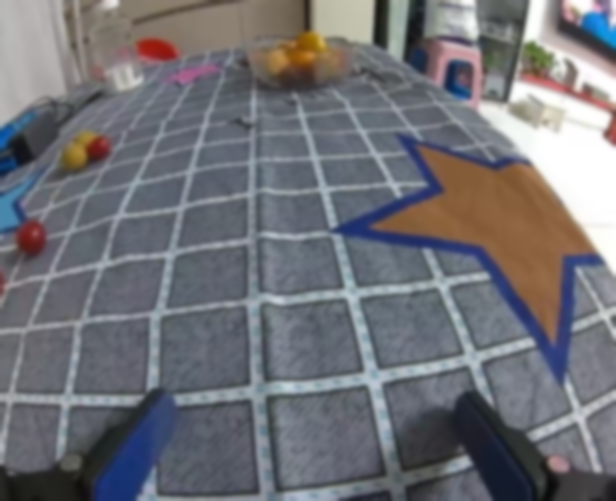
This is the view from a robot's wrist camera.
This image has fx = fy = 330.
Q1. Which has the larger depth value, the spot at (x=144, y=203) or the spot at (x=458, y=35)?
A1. The spot at (x=458, y=35).

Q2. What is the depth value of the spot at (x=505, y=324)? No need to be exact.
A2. ~126 millimetres.

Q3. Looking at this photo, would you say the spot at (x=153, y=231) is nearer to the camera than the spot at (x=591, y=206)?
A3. Yes.

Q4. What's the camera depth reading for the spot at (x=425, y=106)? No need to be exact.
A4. ~278 millimetres.

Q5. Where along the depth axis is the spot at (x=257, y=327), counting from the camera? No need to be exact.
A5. ~129 millimetres.

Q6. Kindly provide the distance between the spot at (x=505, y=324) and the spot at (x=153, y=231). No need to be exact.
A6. ~187 millimetres.

